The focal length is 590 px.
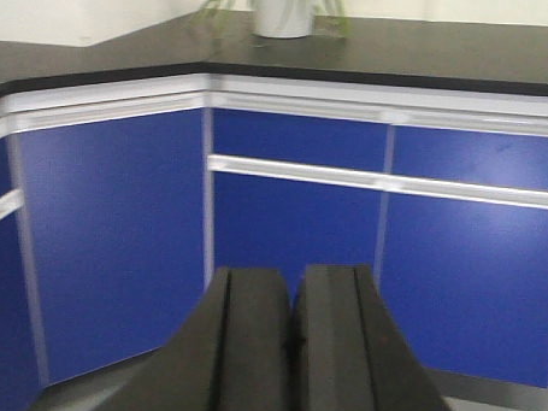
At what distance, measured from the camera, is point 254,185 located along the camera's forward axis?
4.251 feet

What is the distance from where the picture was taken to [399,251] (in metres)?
1.28

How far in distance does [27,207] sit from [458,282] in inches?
34.33

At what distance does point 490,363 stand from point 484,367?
0.67 inches

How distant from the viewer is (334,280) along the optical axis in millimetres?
105

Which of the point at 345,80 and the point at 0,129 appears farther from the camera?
the point at 345,80

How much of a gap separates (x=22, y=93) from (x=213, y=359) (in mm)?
1040

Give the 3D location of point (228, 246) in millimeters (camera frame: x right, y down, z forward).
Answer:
(-104, 93, 1380)

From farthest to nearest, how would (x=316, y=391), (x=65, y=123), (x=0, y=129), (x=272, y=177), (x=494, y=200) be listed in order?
(x=272, y=177), (x=494, y=200), (x=65, y=123), (x=0, y=129), (x=316, y=391)

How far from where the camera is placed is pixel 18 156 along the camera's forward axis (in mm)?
1062

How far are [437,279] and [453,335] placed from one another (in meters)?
0.14

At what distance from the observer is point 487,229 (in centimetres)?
120.6

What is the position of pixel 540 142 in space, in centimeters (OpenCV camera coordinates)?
(50.1, -11.8, 110.6)

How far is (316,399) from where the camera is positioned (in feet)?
0.26

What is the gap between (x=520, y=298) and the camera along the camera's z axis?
1252 millimetres

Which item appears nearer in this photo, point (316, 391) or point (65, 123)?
point (316, 391)

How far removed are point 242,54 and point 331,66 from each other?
197mm

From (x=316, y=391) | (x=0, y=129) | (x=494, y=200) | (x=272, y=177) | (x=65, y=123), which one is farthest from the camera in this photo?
(x=272, y=177)

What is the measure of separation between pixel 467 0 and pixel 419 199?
774 mm

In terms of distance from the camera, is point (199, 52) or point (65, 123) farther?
point (199, 52)

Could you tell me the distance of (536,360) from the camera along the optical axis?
1307 mm

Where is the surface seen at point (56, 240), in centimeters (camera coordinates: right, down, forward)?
(-41.8, 6.5, 117.3)

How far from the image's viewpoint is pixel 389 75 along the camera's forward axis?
42.97 inches
